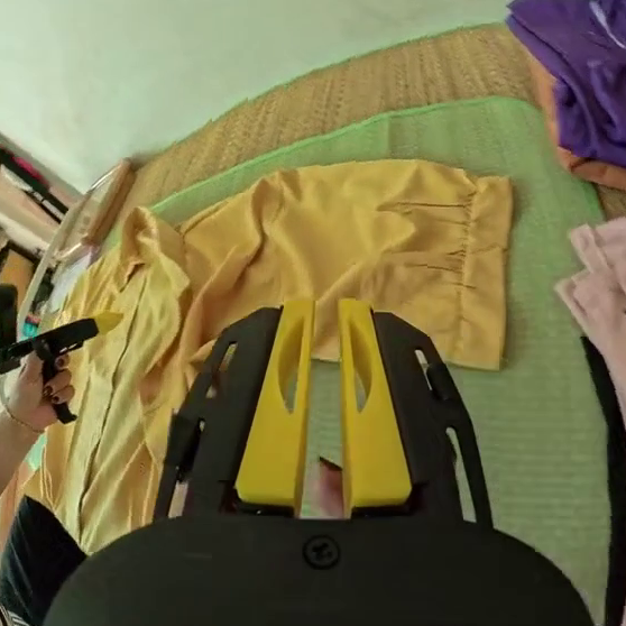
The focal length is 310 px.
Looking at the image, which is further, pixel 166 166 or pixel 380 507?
pixel 166 166

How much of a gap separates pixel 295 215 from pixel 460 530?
39.4cm

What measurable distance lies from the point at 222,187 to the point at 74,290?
1.928 feet

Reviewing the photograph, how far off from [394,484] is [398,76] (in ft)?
1.919

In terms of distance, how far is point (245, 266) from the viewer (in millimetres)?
404

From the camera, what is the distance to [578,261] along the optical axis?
0.206 meters

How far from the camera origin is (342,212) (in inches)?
14.14

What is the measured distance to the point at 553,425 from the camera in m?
0.177

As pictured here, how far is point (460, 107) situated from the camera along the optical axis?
1.108 ft

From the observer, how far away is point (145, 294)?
0.524 meters

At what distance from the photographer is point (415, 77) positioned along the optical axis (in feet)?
1.344

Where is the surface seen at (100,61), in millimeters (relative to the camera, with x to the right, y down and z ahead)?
(-570, -658, 555)

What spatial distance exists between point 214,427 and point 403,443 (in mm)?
45

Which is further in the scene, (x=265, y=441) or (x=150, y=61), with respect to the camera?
(x=150, y=61)

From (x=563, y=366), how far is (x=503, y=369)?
4.8cm

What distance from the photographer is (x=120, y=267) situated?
2.052 feet

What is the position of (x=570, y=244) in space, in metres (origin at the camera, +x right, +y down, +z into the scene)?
(0.223, -0.059, 0.214)

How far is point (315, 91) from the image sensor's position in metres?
0.529

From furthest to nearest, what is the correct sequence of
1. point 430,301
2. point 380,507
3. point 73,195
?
1. point 73,195
2. point 430,301
3. point 380,507

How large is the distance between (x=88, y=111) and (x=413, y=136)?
0.997 metres

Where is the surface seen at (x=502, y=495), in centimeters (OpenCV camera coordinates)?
(13.2, 13.0, 17.6)

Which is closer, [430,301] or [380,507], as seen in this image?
[380,507]

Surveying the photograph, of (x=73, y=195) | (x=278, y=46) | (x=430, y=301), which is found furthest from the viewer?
(x=73, y=195)
